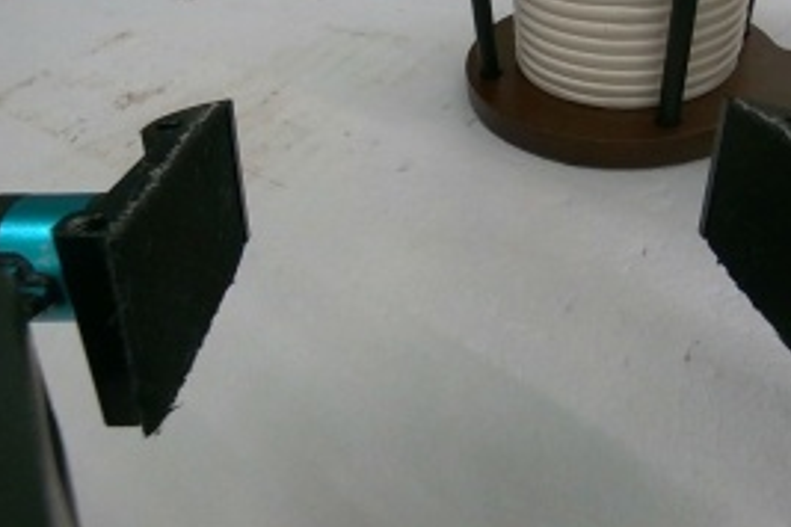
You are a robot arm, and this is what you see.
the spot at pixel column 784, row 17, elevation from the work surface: 0.000 m
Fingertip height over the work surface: 0.047 m
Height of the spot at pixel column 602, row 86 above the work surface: 0.016 m
